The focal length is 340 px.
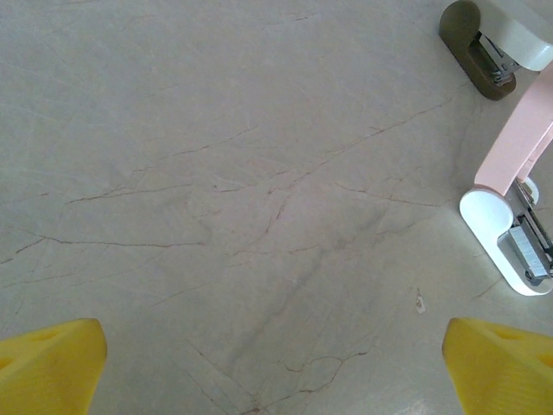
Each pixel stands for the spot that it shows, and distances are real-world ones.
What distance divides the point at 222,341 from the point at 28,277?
0.245ft

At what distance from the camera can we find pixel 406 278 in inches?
6.41

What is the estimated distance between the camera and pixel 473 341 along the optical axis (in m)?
0.081

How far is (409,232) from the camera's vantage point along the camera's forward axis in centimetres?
17.1

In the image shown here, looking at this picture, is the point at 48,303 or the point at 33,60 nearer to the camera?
the point at 48,303

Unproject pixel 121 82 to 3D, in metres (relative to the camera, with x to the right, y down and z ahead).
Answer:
(-0.069, -0.058, 0.154)

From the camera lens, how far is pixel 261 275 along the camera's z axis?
0.145 meters

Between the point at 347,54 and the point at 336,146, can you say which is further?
the point at 347,54

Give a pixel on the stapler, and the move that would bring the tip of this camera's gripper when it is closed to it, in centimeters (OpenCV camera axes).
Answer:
(518, 146), offset (11.0, -6.3, 5.8)

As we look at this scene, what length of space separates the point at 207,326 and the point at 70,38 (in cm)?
14.3

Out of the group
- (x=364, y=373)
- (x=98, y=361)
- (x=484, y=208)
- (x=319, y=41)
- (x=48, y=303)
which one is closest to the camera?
(x=98, y=361)

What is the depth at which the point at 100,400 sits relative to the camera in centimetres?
11.7

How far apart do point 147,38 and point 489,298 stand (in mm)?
216

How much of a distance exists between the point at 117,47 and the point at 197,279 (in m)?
0.116

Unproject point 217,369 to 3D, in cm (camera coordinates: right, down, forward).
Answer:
(-2.1, 6.2, 12.9)

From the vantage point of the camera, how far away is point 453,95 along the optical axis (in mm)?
210

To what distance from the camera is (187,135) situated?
0.155m

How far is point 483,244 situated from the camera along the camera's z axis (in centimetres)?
17.6
